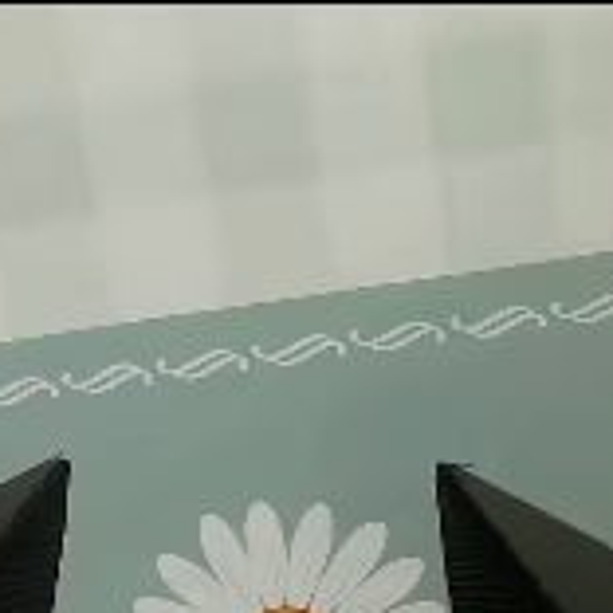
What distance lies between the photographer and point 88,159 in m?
0.327

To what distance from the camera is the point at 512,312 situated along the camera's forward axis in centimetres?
33.5

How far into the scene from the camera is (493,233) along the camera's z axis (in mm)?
331

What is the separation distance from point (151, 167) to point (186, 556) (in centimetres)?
14.2

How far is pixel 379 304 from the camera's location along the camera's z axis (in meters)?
0.334

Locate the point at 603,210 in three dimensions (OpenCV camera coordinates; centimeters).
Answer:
(10.1, -3.3, 33.0)

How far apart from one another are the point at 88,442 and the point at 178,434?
3.3cm

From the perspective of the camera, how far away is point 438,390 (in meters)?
0.338

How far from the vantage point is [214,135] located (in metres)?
0.326

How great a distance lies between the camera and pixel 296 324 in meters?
0.335

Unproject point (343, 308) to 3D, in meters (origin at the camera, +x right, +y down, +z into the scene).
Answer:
(0.013, 0.001, 0.334)

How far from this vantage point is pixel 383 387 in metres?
0.337

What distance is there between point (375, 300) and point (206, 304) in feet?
0.195

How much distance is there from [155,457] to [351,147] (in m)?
0.131

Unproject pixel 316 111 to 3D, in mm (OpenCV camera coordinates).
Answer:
(3, -66, 325)

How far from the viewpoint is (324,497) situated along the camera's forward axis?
0.342 meters

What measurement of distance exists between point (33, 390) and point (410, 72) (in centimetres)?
17.3

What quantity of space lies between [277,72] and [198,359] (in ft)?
0.338
